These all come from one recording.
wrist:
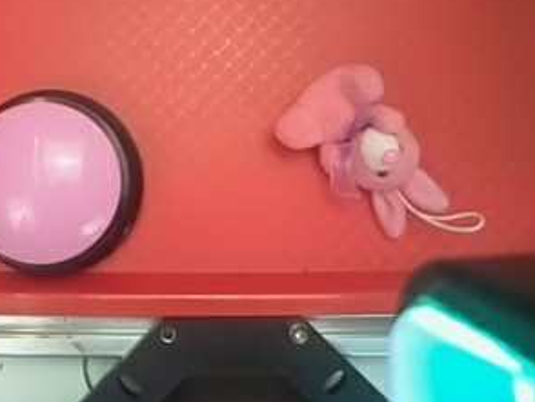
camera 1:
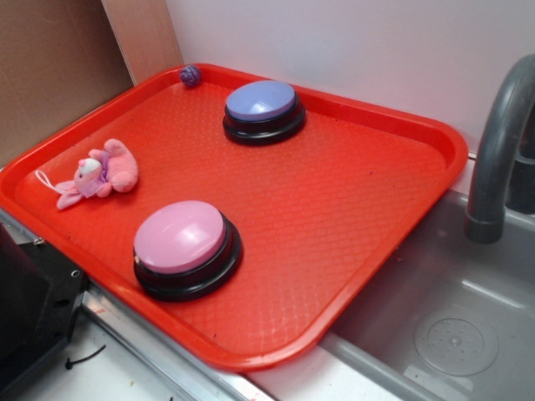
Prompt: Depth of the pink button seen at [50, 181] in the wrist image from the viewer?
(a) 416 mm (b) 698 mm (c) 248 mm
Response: c

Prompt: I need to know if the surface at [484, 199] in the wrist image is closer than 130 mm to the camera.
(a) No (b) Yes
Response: a

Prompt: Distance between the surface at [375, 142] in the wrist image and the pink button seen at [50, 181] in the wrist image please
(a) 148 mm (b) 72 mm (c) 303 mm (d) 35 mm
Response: a

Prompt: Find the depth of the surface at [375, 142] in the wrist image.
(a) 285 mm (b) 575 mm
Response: a

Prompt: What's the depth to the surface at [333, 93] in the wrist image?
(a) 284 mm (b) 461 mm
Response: a

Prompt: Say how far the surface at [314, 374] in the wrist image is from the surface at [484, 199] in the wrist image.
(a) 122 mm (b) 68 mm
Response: a

